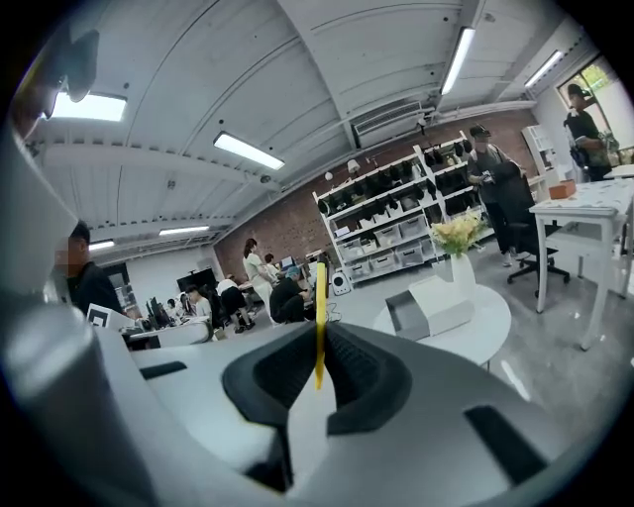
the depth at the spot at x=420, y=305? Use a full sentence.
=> From the lens, the spot at x=420, y=305 is about 0.43 m away.
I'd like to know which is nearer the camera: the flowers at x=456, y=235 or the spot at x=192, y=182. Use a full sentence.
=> Of the flowers at x=456, y=235 and the spot at x=192, y=182, the lower depth value goes to the flowers at x=456, y=235.
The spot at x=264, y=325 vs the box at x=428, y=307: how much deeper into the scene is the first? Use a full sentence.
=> Behind the box at x=428, y=307, at a greater camera distance, sits the spot at x=264, y=325, by 2.13 m.
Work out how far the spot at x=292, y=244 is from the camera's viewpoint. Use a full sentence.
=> The camera sees the spot at x=292, y=244 at a depth of 3.77 m.
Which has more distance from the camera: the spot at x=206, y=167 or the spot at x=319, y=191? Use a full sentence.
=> Measured from the camera, the farther of the spot at x=319, y=191 and the spot at x=206, y=167 is the spot at x=319, y=191.
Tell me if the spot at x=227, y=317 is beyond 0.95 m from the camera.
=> yes
